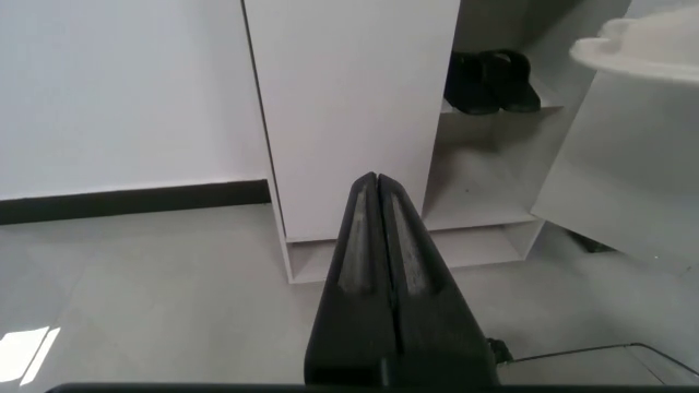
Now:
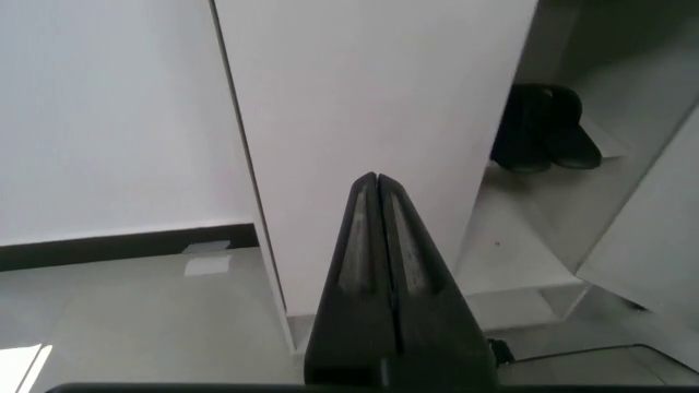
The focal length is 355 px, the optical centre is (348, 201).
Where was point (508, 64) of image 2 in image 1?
[455, 18]
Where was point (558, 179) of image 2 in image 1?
[517, 134]
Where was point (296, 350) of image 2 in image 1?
[294, 280]
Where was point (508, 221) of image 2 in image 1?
[476, 173]
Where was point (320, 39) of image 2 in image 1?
out of view
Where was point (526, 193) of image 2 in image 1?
[493, 151]
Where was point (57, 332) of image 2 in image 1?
[82, 271]
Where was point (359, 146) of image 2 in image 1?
[341, 89]
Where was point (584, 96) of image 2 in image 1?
[534, 59]
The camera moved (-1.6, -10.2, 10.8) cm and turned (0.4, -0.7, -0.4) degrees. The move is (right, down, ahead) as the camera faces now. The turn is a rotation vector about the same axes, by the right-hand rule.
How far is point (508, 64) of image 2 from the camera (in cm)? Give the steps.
Match in image 1: (455, 18)
Lens distortion: small
Without the rotation = (455, 18) rotated by (-0.4, 0.7, 0.4) degrees = (461, 21)
Shift in x = 461 − 508 = -47 px
Pixels from centre = 461 − 348 = 113 px
Depth = (focal length × move right − pixels from centre × move ahead) / shift = (355 × (-1.6) − 113 × 10.8) / (-47) = (-568 − 1220.4) / (-47) = -1788.4 / (-47) = 38.1 cm
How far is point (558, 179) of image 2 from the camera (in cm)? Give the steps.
Match in image 1: (517, 134)
Lens distortion: small
Without the rotation = (517, 134) rotated by (-0.4, 0.7, 0.4) degrees = (523, 137)
Shift in y = 137 − 179 = -42 px
Pixels from centre = 137 − 201 = -64 px
Depth = (focal length × move down − pixels from centre × move ahead) / shift = (355 × (-10.2) − (-64) × 10.8) / (-42) = (-3621 − (-691.2)) / (-42) = -2929.8 / (-42) = 69.8 cm
